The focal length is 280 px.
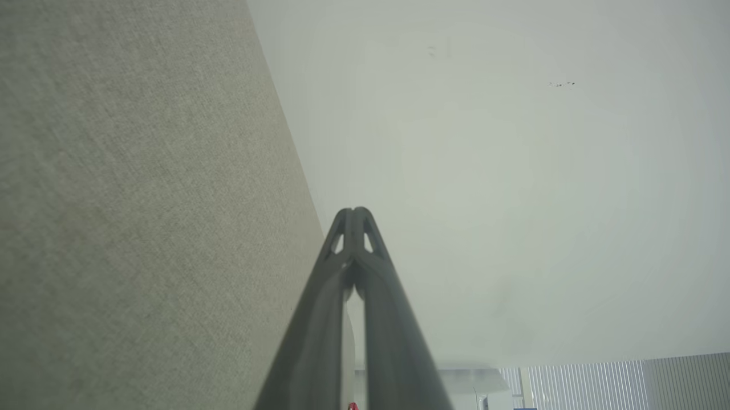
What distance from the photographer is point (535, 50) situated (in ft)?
1.60

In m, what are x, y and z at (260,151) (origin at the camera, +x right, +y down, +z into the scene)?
(-0.089, -0.038, 0.243)

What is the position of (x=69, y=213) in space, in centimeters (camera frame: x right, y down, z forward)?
(-11.1, 0.7, 10.1)

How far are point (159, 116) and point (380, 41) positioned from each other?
442 mm

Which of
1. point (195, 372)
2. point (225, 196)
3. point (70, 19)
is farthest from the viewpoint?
point (225, 196)

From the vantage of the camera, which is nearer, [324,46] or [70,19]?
[70,19]

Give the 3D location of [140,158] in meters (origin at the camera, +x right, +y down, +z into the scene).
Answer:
(-0.107, -0.018, 0.132)

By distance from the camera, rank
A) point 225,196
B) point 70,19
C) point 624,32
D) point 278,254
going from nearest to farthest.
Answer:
point 70,19 < point 225,196 < point 278,254 < point 624,32

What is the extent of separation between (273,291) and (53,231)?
0.16 metres

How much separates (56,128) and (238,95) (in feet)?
0.44

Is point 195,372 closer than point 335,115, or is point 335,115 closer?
point 195,372

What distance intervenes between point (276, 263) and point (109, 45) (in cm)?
18.3

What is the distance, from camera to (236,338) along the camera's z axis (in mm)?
182

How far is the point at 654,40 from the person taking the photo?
0.46 meters

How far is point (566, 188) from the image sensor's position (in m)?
0.62

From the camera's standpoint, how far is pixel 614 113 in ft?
1.73

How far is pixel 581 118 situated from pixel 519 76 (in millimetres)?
159

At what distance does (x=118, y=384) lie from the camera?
0.364 feet

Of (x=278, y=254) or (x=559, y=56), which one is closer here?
(x=278, y=254)

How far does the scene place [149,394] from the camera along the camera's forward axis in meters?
0.12

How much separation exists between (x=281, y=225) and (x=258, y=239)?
0.146 ft

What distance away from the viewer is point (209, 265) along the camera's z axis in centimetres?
16.5

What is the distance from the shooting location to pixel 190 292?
0.492ft
